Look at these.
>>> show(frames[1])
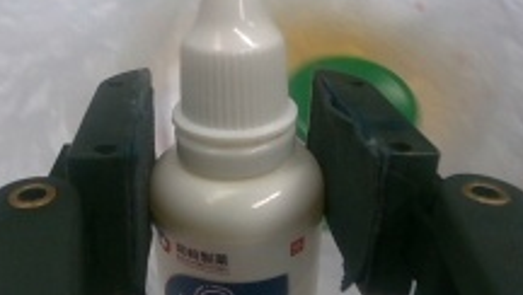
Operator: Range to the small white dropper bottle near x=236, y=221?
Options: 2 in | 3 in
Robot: 3 in
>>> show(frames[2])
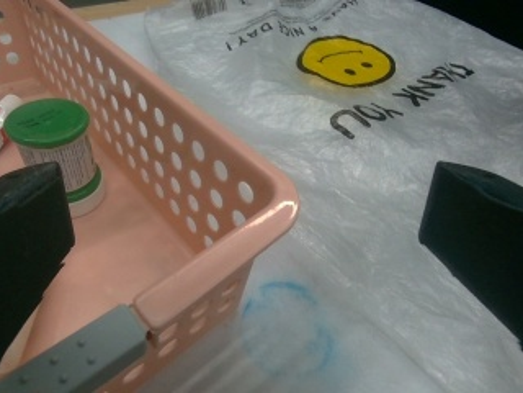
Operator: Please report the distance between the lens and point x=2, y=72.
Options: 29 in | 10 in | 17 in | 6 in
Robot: 10 in
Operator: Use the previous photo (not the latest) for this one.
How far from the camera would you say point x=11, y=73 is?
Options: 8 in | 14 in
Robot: 8 in
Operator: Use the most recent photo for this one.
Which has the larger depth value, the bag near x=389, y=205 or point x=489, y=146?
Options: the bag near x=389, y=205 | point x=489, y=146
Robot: point x=489, y=146
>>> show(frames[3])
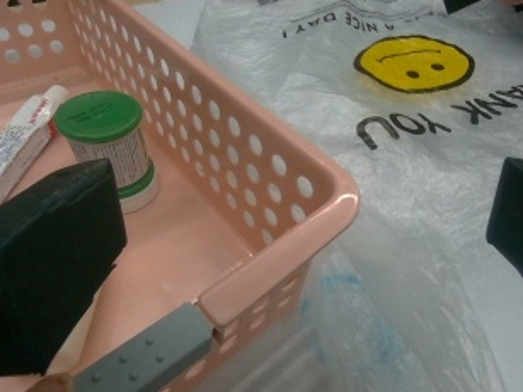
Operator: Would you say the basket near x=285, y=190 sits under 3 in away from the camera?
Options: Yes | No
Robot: No
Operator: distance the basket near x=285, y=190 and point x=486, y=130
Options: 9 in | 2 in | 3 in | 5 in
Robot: 9 in
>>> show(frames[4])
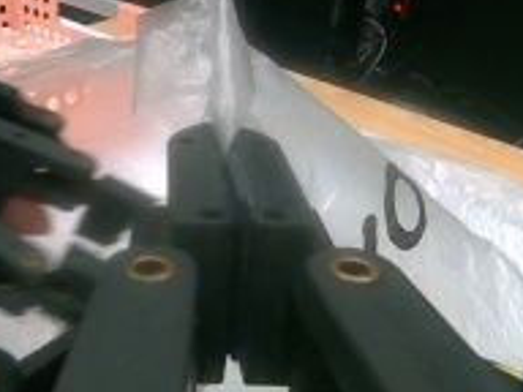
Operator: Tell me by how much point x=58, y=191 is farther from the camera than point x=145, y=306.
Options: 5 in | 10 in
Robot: 5 in
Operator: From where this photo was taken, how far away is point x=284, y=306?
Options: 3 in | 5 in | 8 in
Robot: 3 in
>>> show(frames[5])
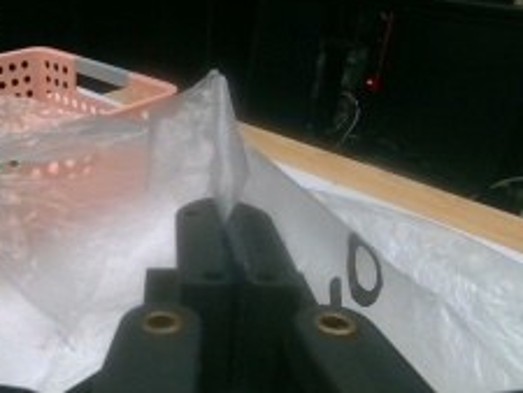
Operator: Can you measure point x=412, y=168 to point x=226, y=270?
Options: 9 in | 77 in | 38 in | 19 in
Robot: 77 in
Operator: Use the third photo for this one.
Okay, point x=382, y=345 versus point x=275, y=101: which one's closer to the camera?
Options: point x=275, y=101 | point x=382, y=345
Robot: point x=382, y=345
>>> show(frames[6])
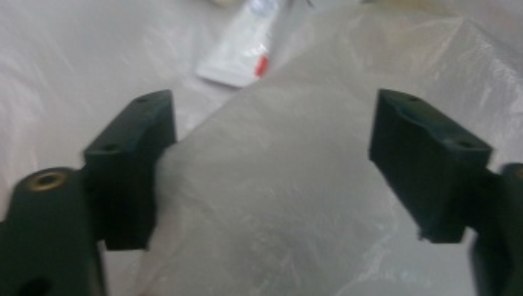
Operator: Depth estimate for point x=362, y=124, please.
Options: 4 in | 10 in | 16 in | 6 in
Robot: 6 in
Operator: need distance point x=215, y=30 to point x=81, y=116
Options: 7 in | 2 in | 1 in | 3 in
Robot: 3 in
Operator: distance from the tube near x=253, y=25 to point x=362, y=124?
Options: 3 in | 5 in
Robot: 3 in
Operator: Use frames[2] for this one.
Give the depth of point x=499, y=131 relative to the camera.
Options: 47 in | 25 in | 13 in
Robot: 13 in
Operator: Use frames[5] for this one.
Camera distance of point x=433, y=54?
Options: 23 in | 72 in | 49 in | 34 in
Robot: 72 in
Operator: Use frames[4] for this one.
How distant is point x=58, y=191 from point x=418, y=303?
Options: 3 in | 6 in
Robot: 6 in
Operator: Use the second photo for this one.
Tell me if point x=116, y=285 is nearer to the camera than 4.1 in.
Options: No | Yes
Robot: No
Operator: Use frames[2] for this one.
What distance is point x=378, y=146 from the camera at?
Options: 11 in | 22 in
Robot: 11 in
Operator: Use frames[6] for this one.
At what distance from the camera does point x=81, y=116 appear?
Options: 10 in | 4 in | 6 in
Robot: 6 in
